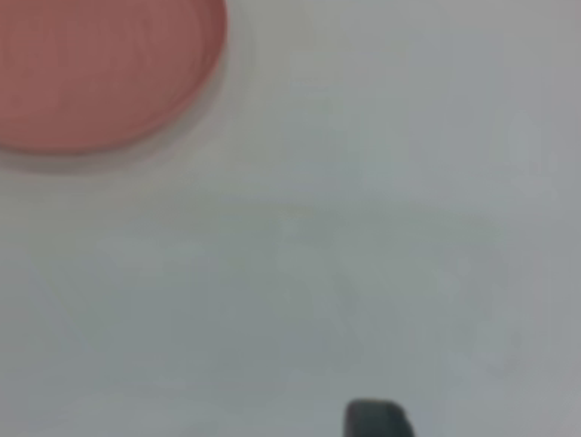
Depth reading at point (122,226)?
=> Roughly 489 mm from the viewpoint.
Which has the lower depth value, point (192,403) or point (70,15)?
=> It looks like point (192,403) is nearer.
What's the camera depth reading for point (80,253)?
=> Looks like 476 mm.
Need depth of point (511,332) from the camera.
=> Maybe 486 mm.
How far away does point (559,51) sit from the point where this was shot?
=> The depth is 602 mm.
Quick one: depth of point (315,109)?
=> Point (315,109) sits about 551 mm away.
